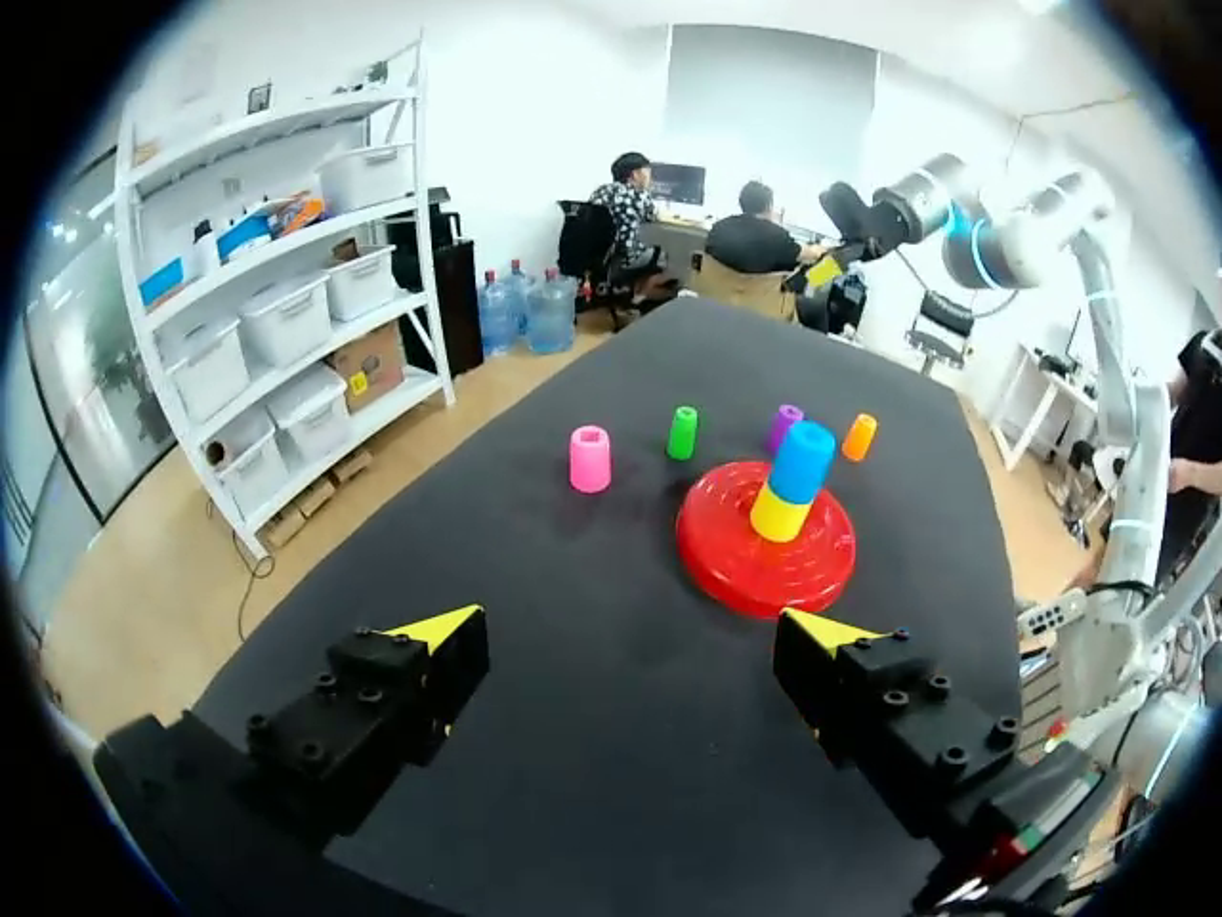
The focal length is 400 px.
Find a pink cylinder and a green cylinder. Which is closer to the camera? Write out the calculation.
Pink cylinder: at (587, 444), depth ≈ 36.3 cm
Green cylinder: at (680, 447), depth ≈ 42.8 cm
Comparison: 36.3 < 42.8
Closer to the camera: pink cylinder
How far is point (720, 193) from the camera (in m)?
2.346
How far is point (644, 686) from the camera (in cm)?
25.0
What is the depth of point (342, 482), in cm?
128.0
